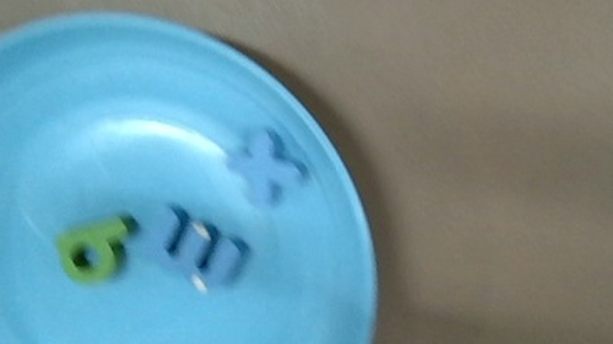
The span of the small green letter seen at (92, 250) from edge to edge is 0.025 m.
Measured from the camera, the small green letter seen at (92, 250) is 0.269 m away.
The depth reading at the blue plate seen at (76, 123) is 0.262 m.
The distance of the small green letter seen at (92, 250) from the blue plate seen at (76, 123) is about 0.052 m.
